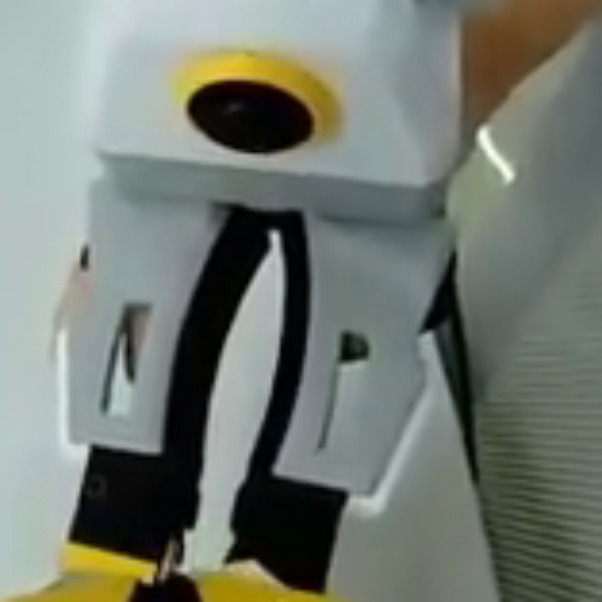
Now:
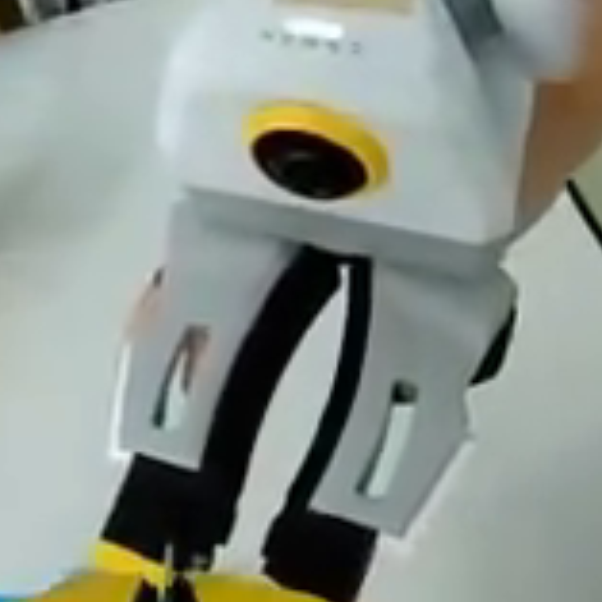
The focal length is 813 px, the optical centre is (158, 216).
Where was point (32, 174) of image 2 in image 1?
out of view
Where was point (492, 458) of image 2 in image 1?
hidden
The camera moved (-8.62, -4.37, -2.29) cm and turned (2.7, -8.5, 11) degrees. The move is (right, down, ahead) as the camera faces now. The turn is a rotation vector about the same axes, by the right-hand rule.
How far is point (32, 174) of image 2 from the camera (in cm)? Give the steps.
Match in image 1: out of view, so can't triangulate
Estimated depth ~ 89.5 cm
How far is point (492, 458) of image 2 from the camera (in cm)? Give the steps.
Match in image 1: hidden, so can't triangulate
Estimated depth ~ 34.4 cm
